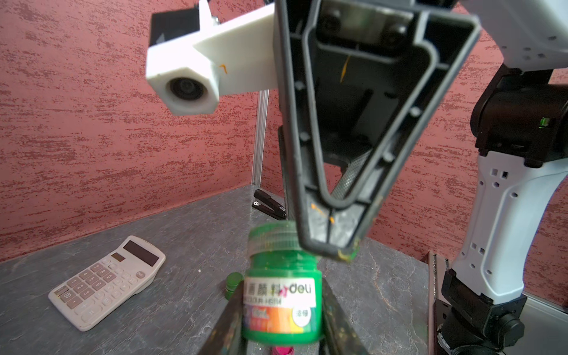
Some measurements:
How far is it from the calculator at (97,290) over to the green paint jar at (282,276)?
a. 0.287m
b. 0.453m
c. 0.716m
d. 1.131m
b
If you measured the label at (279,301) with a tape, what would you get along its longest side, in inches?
1.0in.
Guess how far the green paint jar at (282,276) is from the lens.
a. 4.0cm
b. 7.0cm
b
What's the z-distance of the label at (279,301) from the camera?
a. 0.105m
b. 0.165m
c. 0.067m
c
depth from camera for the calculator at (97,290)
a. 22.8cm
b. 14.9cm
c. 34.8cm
c
